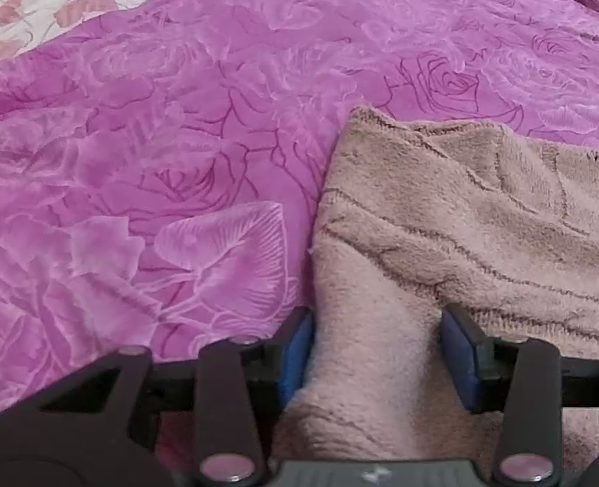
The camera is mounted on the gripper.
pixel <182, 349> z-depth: 136 mm
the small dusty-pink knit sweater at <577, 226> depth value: 184 mm
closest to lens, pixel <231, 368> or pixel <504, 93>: Pixel <231, 368>
